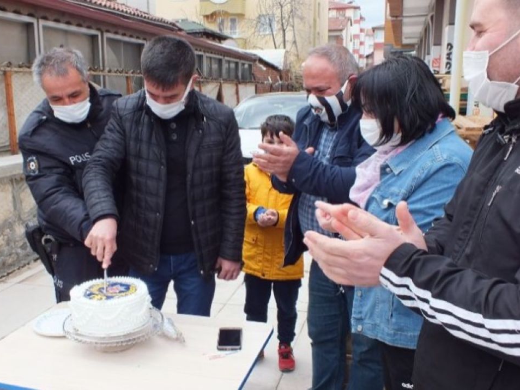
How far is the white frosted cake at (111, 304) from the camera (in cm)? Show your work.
Edges: (69, 306), (152, 306)
True size across the line of sight ≈ 28.2 cm
Apparent size = 152 - 69 = 83 px
Focal length ≈ 510 px
Depth = focal length · true size / apparent size = 510 · 28.2 / 83 = 173.3 cm
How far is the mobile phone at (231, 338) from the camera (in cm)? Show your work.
Edges: (217, 339), (242, 338)
True size across the line of sight ≈ 9.0 cm
Apparent size = √((242 - 217)² + (339 - 338)²) = 25 px
Depth = focal length · true size / apparent size = 510 · 9.0 / 25 = 183.6 cm
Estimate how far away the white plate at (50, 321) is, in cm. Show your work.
Edges: (32, 323), (64, 323)
True size across the line of sight ≈ 12.5 cm
Apparent size = 64 - 32 = 32 px
Depth = focal length · true size / apparent size = 510 · 12.5 / 32 = 199.2 cm
